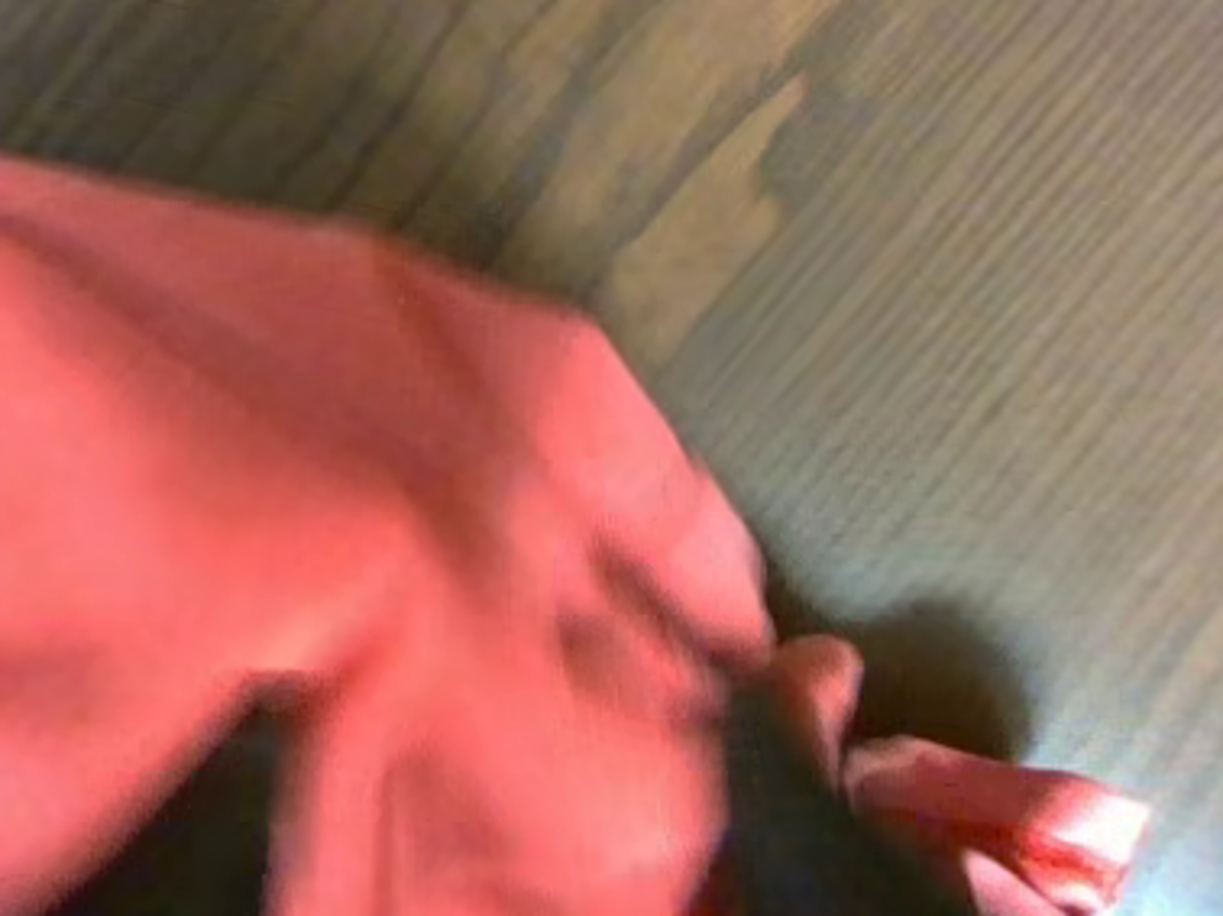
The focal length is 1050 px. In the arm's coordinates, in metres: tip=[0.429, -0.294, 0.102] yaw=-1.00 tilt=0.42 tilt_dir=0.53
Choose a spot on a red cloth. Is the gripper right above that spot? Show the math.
Red cloth: pixel (1, 461)
Spot straight below the gripper: (485, 550)
Gap right in the image ≈ -0.085 m
Gap up in the image ≈ 0.017 m
Image right, in the arm's axes = (cos(yaw), sin(yaw)) = (cos(-1.00), sin(-1.00)) = (0.540, -0.841)
Image up, in the arm's axes = (-sin(yaw), cos(yaw)) = (0.841, 0.540)
Move = gap right × image right + gap up × image up = -0.085 × (0.540, -0.841) + 0.017 × (0.841, 0.540) = (-0.032, 0.081) m
Goal = tip + move = (0.429, -0.294) + (-0.032, 0.081) = (0.397, -0.213) m
Distance to move = √((-0.032)² + 0.081²) = 0.087 m
Lined up (within 0.02 m)? 0.087 ≥ 0.02, so no
